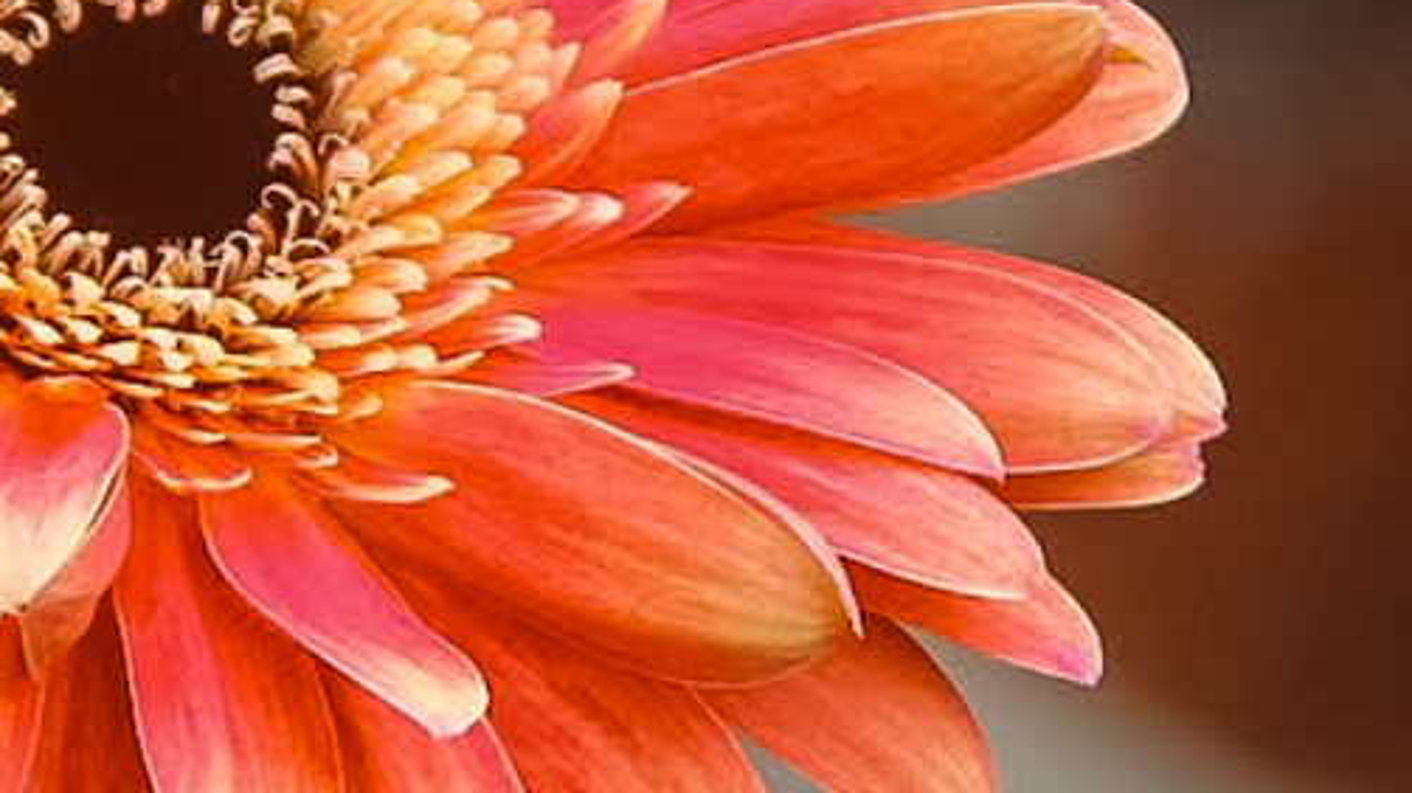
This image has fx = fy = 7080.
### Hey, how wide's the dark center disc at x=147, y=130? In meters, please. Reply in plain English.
The dark center disc at x=147, y=130: about 0.012 m.

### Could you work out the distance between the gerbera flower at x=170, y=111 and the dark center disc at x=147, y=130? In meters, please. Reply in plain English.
Estimated: 0.002 m.

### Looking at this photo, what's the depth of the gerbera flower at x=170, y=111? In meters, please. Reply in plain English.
I'd estimate 0.334 m.

